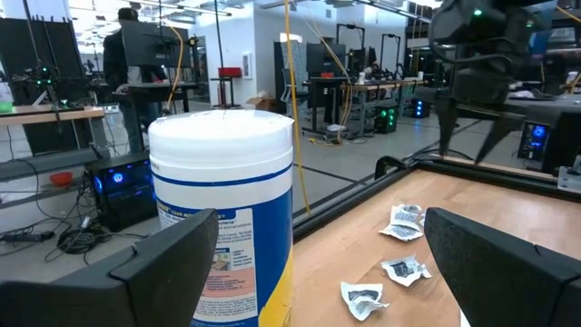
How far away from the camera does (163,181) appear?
18.9 cm

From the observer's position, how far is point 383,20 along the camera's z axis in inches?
215.21

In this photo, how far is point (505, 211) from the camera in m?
0.537

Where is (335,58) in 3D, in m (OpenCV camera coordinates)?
(0.616, -1.553, 4.233)

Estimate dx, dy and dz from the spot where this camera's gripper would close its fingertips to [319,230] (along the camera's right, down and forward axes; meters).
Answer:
(0.032, 0.083, 0.360)

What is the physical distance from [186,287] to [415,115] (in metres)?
6.364

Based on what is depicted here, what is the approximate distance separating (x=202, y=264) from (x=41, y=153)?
2696 mm

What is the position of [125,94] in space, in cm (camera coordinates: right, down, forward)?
(-127.4, -54.5, 222.7)

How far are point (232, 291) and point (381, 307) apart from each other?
18.8cm

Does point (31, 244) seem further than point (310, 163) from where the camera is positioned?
No

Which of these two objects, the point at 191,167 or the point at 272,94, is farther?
the point at 272,94

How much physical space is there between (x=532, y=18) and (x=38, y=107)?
107.19 inches

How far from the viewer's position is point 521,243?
0.243 ft

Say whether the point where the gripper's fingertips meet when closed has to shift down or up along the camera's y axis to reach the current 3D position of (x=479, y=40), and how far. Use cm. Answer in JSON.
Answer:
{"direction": "up", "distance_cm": 18.4}

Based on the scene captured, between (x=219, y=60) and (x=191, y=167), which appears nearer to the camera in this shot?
(x=191, y=167)

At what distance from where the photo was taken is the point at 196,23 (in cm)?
539.5

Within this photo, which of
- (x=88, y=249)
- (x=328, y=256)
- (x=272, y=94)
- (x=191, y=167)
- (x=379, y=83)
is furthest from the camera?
(x=272, y=94)

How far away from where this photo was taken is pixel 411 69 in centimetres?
545.3

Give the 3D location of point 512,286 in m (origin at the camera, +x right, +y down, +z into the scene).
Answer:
(0.052, 0.028, 0.069)

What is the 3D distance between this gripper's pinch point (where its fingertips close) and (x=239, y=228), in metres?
0.098

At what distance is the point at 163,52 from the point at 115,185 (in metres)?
1.099

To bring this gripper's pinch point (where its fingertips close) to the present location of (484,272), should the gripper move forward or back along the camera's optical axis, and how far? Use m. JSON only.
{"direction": "back", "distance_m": 0.032}

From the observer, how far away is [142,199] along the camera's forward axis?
6.970 ft

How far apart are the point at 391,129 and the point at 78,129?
4.371 metres

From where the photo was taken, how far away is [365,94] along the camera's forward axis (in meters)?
4.646

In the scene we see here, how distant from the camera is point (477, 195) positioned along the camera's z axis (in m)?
0.600

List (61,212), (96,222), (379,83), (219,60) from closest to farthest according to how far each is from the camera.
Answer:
(96,222)
(61,212)
(379,83)
(219,60)
